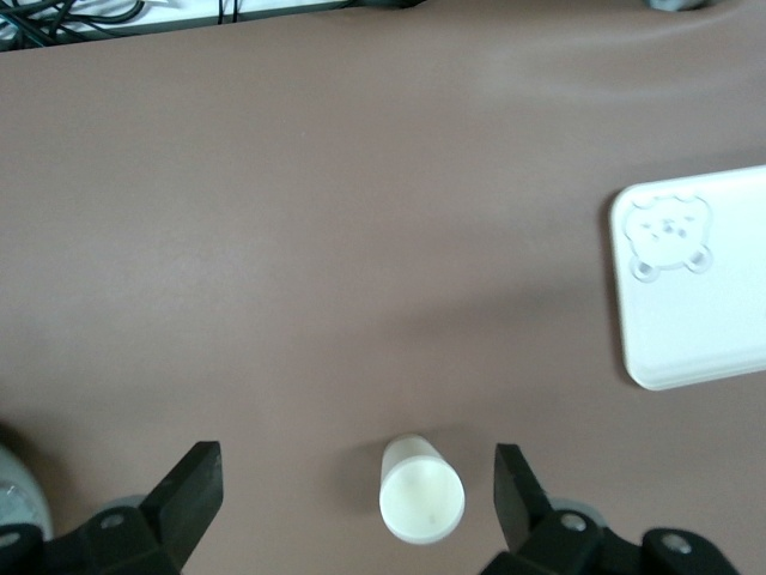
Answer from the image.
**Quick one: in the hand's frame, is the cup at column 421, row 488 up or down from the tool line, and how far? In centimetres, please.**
The gripper should go 13.6 cm down.

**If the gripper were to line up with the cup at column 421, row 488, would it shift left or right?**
Right, as far as I can tell.

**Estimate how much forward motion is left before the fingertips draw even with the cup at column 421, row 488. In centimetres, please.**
Roughly 24.2 cm ahead of the tips.

